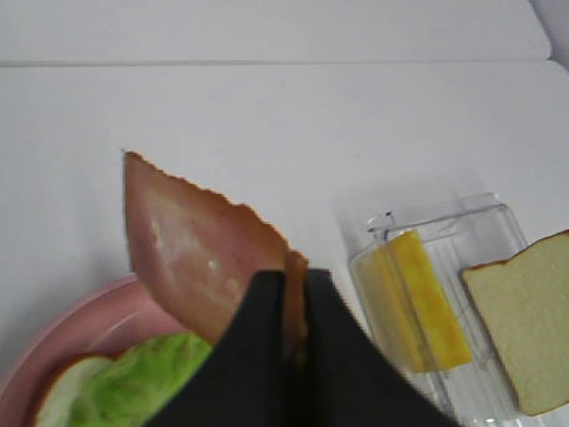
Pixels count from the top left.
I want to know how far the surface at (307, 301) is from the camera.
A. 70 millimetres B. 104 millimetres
B. 104 millimetres
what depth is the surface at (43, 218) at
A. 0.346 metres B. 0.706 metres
A. 0.346 metres
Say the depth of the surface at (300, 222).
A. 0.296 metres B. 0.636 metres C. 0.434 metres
C. 0.434 metres
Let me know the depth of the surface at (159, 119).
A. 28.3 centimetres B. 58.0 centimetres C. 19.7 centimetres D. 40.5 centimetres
D. 40.5 centimetres
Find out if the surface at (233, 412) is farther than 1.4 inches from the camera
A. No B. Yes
B. Yes
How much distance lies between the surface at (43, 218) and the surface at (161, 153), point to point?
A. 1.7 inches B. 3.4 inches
B. 3.4 inches
